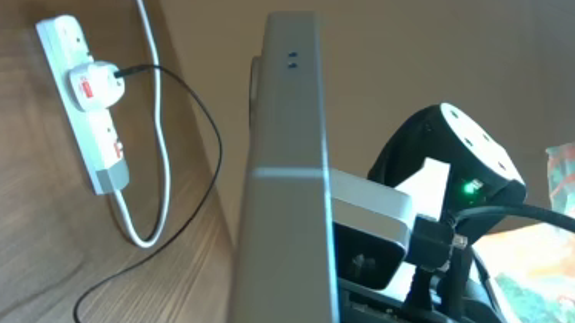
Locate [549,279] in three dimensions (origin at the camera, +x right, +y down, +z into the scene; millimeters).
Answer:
(1614, 725, 3020)

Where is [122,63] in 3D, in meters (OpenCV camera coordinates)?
(-0.234, -0.138, 0.712)

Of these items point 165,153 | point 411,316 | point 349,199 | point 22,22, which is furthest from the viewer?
point 165,153

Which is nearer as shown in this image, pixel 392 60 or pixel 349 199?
pixel 349 199

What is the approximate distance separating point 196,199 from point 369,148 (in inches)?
13.30

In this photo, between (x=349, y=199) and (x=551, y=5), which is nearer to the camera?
(x=349, y=199)

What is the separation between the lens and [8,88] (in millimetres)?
470

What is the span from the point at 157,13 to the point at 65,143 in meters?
0.420

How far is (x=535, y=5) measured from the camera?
85.3 cm

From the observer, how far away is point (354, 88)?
91.9 cm

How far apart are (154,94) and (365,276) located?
667 millimetres

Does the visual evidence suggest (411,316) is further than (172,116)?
No

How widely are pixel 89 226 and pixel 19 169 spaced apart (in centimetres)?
11.8

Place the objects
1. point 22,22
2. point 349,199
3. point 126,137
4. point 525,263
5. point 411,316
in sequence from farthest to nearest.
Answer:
point 525,263
point 126,137
point 22,22
point 411,316
point 349,199

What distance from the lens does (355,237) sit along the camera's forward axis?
182mm

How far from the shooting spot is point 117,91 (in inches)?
22.08

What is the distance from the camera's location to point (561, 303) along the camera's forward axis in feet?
10.027

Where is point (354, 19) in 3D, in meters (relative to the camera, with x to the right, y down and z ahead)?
(0.118, -0.250, 0.886)

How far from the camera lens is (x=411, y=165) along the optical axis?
26.8 cm

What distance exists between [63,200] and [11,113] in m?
0.103

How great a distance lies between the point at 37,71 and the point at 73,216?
15.5 cm

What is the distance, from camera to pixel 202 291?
0.836 metres

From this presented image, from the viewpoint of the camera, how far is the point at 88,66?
1.745 feet
